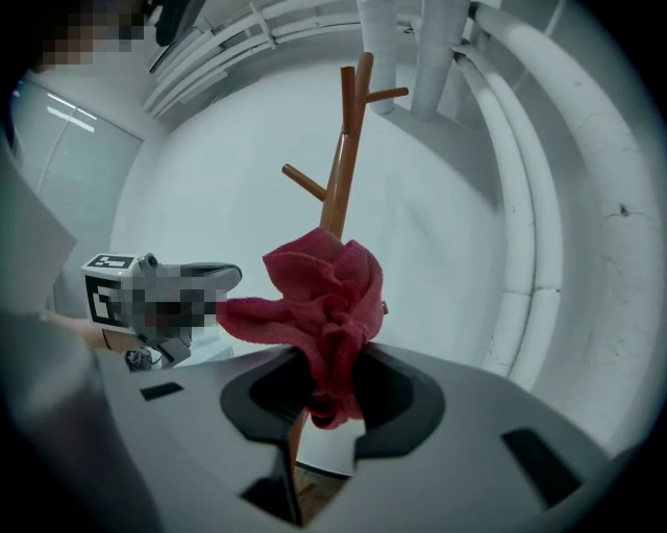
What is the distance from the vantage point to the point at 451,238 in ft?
1.53

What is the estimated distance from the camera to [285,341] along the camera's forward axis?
0.09 m

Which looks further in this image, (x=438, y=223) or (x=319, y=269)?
(x=438, y=223)

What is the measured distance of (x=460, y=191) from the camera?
1.498 ft

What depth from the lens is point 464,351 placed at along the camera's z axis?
1.454ft

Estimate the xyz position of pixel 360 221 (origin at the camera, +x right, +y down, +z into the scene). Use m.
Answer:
(0.088, -0.155, 0.528)

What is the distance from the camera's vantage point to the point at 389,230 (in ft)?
1.67

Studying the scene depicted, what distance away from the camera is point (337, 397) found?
9.0 centimetres

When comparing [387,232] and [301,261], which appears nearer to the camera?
[301,261]

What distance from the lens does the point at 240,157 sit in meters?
0.66

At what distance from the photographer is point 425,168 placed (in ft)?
1.58

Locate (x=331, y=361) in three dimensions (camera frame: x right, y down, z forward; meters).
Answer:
(-0.002, 0.062, 0.093)

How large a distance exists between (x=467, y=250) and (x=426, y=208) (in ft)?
0.68

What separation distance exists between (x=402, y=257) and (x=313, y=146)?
58.4 cm

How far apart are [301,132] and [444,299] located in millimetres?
906

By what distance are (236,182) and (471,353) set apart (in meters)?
1.27

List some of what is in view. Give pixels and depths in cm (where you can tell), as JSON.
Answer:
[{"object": "cloth", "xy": [318, 303], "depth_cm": 9.8}, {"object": "pole", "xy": [344, 157]}]

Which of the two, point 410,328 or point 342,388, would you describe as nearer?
point 342,388
